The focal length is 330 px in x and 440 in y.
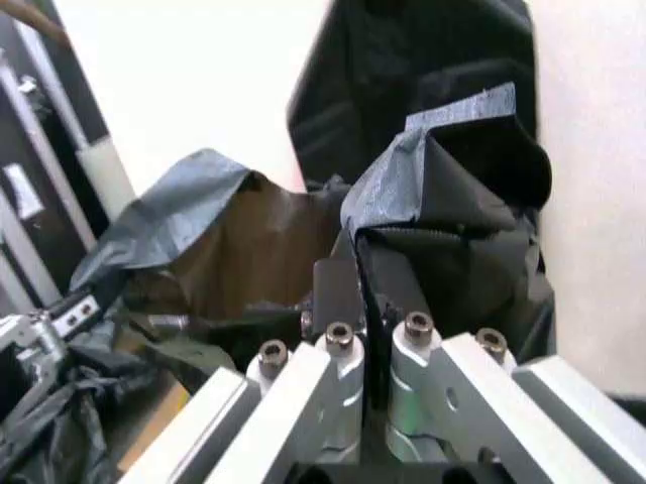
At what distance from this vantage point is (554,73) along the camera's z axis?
0.36 m

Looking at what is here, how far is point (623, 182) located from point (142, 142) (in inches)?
30.68

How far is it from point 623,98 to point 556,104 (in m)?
0.06

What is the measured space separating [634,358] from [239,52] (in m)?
0.66

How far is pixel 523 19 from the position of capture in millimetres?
322

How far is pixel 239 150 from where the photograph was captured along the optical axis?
57.5 cm

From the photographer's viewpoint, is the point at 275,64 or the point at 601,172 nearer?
the point at 601,172

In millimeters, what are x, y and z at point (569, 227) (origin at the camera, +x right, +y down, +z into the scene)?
(322, -17, 416)

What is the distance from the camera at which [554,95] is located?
37.2cm

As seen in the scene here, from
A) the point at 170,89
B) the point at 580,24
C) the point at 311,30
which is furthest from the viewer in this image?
the point at 170,89

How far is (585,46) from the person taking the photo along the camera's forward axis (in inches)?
13.63

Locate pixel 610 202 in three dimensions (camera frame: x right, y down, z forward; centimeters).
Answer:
(35.0, -3.9, 38.9)

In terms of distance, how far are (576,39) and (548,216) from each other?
15.8 centimetres

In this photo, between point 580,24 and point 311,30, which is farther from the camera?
point 311,30

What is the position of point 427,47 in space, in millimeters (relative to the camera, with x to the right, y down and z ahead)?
(123, -169, 371)

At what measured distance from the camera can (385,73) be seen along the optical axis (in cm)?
39.9

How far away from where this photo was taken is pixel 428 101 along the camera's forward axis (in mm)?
389

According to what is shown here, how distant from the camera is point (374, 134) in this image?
1.417 feet

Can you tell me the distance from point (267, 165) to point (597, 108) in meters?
0.45

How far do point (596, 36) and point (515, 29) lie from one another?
9.4 centimetres

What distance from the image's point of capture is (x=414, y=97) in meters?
0.40

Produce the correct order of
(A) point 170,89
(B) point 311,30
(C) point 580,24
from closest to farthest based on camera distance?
(C) point 580,24 < (B) point 311,30 < (A) point 170,89

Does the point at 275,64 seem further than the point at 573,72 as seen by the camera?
Yes
